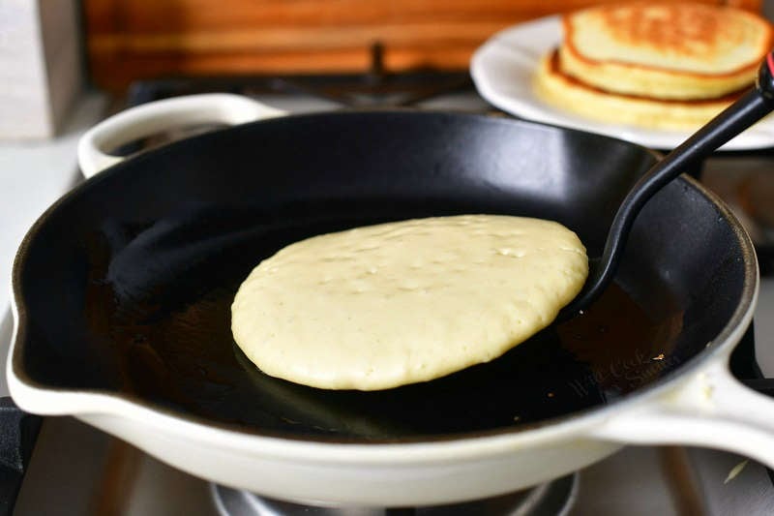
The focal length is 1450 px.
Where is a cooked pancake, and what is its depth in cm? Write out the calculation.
Position in the image: (405, 299)
Endpoints: (234, 331), (585, 264)
Size in the image = √((585 - 234)² + (331 - 264)²) = 357 px
Actual size ≈ 12.5 cm
Depth = focal length · actual size / size in the image = 1450 · 12.5 / 357 = 50.8 cm
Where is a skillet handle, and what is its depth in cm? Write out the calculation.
Position in the image: (163, 122)
Endpoints: (78, 147), (283, 112)
Size in the image = √((283 - 78)² + (147 - 112)²) = 208 px
Actual size ≈ 8.9 cm
Depth = focal length · actual size / size in the image = 1450 · 8.9 / 208 = 62.0 cm
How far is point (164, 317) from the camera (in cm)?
53.8
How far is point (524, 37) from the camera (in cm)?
76.1
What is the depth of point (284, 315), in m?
0.51
